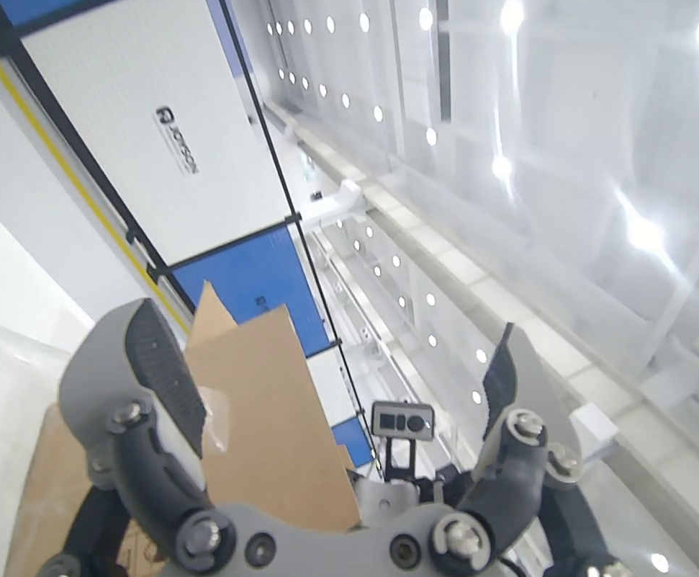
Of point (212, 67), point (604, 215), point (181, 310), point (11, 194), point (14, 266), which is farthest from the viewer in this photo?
point (604, 215)

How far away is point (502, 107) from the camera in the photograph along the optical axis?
723.2cm

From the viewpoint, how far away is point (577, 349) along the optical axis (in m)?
6.990

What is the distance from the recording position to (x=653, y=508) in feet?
17.804

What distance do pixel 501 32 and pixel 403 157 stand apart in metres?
3.874

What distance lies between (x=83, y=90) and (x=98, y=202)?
0.604 meters

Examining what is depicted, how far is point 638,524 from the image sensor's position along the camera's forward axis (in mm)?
5417

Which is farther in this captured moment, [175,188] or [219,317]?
[175,188]

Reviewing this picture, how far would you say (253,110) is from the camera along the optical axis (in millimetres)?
2093

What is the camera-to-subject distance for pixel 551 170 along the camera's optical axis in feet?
22.438

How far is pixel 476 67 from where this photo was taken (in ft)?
24.255

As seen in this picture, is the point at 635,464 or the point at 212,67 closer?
the point at 212,67

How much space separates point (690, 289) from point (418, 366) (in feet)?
18.335

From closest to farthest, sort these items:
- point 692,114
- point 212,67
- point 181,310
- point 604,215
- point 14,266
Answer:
point 14,266 < point 212,67 < point 181,310 < point 692,114 < point 604,215

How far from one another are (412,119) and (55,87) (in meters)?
9.034

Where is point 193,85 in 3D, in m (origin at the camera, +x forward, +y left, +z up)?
(1.900, 0.875, 1.139)

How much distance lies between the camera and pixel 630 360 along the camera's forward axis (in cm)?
662.9

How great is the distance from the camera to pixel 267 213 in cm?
252.5

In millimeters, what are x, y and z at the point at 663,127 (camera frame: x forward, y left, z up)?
(5053, -4641, 2386)

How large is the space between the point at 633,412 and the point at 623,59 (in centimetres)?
577.6

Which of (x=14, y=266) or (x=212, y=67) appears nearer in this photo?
(x=14, y=266)

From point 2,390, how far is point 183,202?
2.224m

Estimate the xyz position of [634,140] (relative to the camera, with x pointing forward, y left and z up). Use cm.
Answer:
(545.0, -447.6, 233.9)
